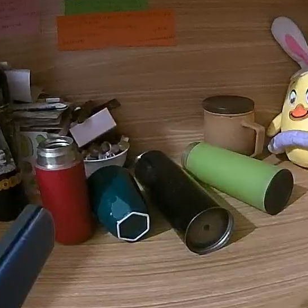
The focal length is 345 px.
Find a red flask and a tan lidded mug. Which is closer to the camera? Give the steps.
Red flask: at (64, 190), depth ~ 36.6 cm
Tan lidded mug: at (231, 124), depth ~ 56.4 cm
Compare the depths: 36.6 < 56.4
Closer: red flask
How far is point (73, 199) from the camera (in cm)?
37.4
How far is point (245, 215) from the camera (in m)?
0.457
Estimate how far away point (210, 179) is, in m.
0.516
